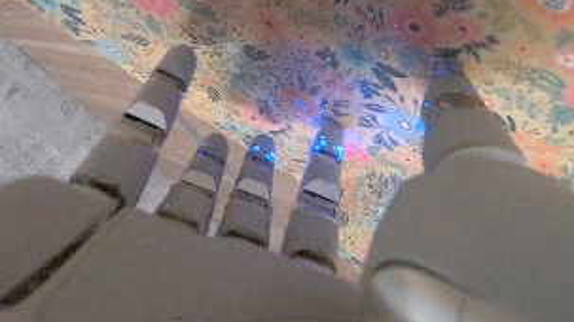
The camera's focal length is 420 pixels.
depth reading for point (573, 50) = 10.3 cm.
point (533, 86) z-depth = 11.5 cm.
point (35, 16) depth from viewpoint = 32.4 cm.
distance camera to point (372, 88) = 14.7 cm.
range point (35, 16) to point (512, 69) = 34.5 cm.
point (512, 69) distance to camera = 11.4 cm.
